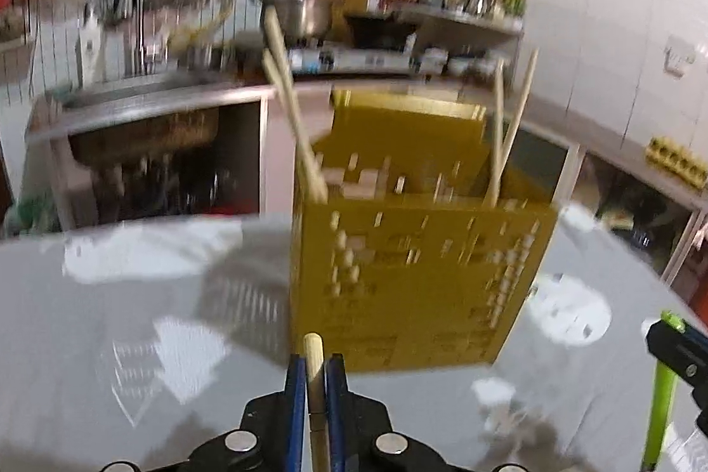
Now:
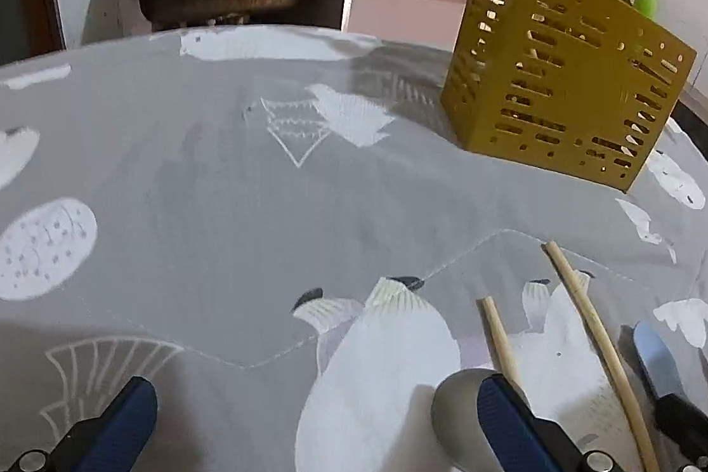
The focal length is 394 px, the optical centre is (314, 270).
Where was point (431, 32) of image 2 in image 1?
hidden
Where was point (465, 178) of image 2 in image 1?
hidden
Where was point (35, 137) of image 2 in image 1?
out of view
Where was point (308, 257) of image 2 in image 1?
out of view
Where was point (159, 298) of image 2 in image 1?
out of view
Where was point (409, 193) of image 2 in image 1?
hidden
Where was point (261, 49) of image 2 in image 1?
[128, 266]
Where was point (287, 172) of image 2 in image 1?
[124, 432]
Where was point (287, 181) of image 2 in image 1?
[123, 441]
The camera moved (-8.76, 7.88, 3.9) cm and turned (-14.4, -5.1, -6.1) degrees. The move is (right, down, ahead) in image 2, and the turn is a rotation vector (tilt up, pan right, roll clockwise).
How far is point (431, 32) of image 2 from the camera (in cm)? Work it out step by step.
Match in image 1: hidden, so can't triangulate
Depth by eye ≈ 110.6 cm
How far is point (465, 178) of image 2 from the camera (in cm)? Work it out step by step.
Match in image 1: hidden, so can't triangulate
Depth by eye ≈ 20.1 cm
